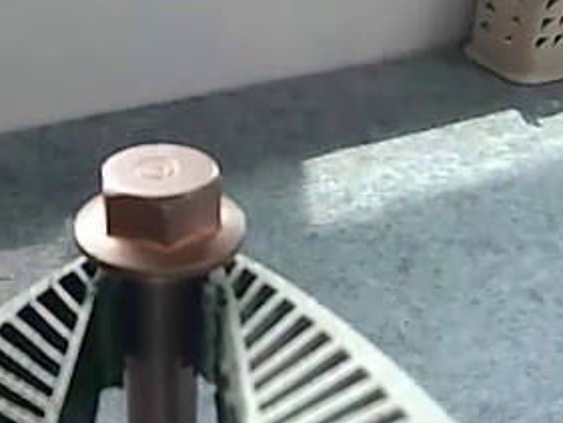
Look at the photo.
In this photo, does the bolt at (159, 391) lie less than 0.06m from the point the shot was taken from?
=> No
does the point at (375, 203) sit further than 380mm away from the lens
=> Yes
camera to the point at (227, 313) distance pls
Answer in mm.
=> 110mm
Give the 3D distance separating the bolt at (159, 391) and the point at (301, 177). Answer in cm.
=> 42.1cm
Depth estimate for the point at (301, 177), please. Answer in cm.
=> 53.9cm
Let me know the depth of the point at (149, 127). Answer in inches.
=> 22.3in
